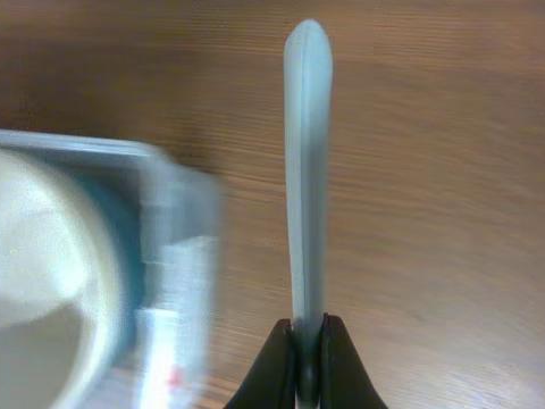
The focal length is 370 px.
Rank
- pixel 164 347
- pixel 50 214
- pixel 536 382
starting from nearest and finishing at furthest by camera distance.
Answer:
pixel 164 347
pixel 536 382
pixel 50 214

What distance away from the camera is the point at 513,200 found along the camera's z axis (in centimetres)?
22.9

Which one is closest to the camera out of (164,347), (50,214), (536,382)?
(164,347)

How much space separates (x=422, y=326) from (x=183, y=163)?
0.21m

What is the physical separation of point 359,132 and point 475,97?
0.261 feet

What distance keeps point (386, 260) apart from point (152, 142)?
0.20 metres

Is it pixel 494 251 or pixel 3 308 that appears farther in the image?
pixel 3 308

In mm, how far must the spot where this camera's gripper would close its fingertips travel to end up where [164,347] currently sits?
112

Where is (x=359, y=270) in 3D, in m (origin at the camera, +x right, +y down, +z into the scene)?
(0.061, 0.046, 0.254)

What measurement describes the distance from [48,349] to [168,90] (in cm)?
20.4

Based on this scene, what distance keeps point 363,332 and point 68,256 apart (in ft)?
0.72

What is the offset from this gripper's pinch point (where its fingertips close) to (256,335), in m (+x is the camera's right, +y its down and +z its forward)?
(-0.018, 0.062, 0.178)

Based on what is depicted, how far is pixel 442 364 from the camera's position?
240mm

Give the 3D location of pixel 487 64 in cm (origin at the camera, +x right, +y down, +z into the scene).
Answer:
(14.3, -9.3, 23.4)

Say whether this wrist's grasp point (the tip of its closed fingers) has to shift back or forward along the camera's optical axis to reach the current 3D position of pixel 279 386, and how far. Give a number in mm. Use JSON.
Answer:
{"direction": "back", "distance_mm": 31}

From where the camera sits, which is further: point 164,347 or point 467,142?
point 467,142

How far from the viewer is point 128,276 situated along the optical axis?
0.23 metres

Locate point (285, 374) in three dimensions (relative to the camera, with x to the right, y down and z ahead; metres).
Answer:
(0.003, 0.031, 0.067)

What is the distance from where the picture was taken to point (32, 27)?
31.7cm

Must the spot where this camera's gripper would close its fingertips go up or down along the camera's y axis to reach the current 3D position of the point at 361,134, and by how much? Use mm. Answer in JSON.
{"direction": "up", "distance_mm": 83}

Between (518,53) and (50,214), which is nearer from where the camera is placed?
(518,53)

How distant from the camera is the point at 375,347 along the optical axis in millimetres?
251

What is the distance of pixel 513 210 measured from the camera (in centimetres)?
22.9

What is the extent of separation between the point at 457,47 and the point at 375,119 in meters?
0.07

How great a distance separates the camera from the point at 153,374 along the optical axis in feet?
0.60

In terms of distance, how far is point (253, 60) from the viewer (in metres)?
0.27

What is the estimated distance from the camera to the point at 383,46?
25.1 cm
